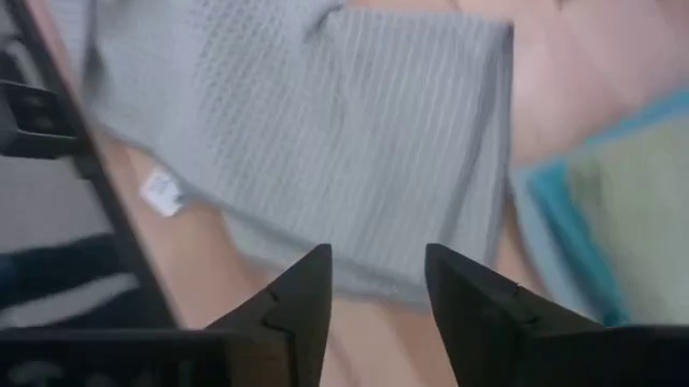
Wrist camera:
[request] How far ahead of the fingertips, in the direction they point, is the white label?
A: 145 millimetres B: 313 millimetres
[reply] A: 145 millimetres
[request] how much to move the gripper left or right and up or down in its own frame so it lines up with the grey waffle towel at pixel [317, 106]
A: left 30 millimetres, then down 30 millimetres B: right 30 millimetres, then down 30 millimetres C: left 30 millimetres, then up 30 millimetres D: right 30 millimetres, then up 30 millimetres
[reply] C: left 30 millimetres, then up 30 millimetres
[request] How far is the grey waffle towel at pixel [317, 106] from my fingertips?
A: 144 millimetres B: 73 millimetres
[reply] A: 144 millimetres
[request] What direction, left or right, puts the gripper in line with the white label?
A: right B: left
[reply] B: left
